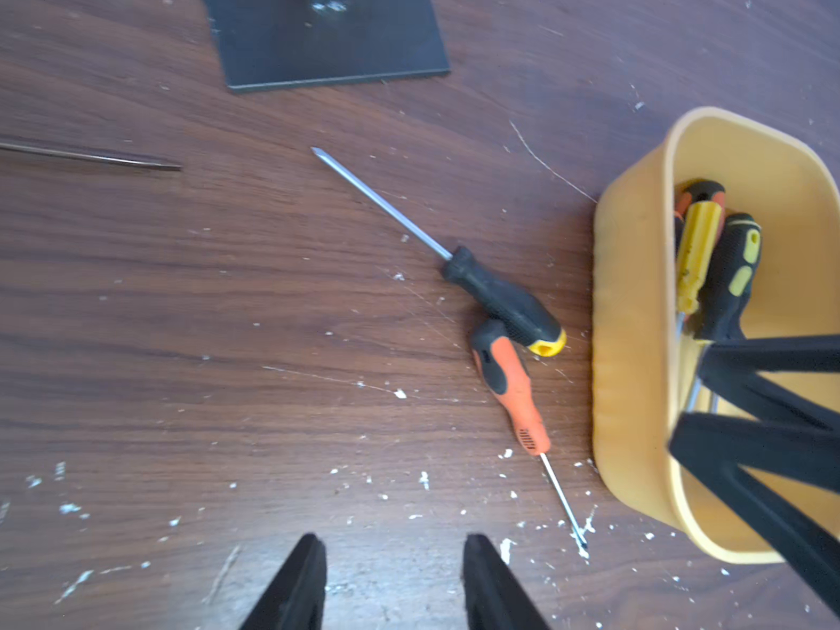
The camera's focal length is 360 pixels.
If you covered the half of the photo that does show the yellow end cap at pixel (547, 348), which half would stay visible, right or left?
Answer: left
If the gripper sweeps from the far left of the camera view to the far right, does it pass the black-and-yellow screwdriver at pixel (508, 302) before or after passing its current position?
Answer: after
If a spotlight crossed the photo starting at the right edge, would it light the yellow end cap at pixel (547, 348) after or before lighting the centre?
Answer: before
